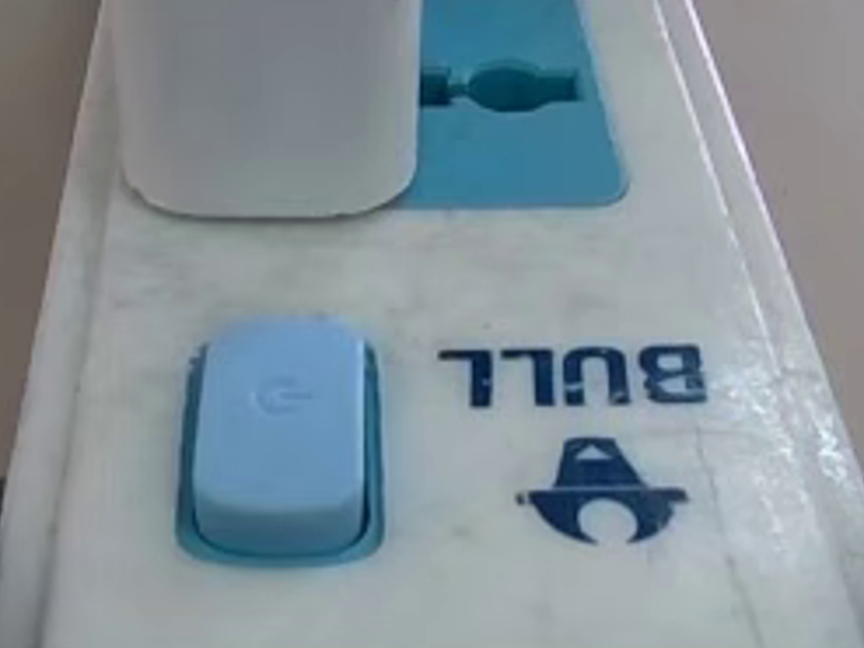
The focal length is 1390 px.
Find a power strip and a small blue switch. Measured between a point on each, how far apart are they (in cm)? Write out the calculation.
Power strip: at (620, 632), depth ≈ 8.1 cm
Small blue switch: at (278, 401), depth ≈ 9.0 cm
Difference in the image plane ≈ 2.5 cm
Depth difference = 9.0 − 8.1 = 0.9 cm
Total distance = √(difference in the image plane² + depth difference²) = √(2.5² + 0.9²) = 2.7 cm
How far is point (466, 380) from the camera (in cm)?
9.6
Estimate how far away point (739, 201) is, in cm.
11.1
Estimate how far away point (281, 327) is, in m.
0.095
